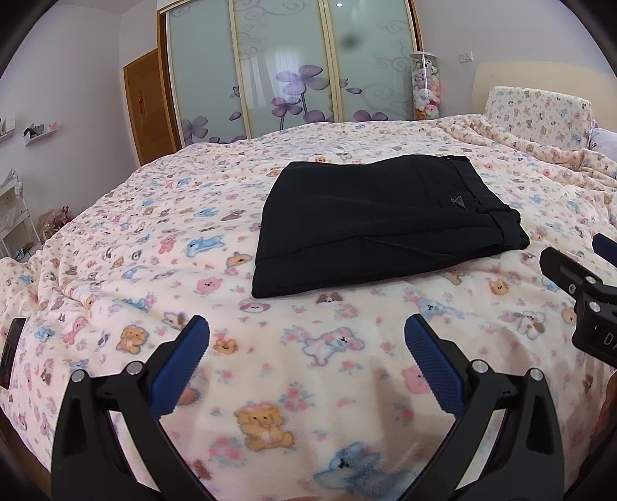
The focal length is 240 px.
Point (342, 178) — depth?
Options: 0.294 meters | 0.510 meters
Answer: 0.294 meters
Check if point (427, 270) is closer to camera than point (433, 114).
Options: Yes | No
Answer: Yes
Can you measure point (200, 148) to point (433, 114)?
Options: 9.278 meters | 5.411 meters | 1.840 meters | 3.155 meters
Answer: 1.840 meters
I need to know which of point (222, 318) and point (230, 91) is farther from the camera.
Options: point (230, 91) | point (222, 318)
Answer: point (230, 91)
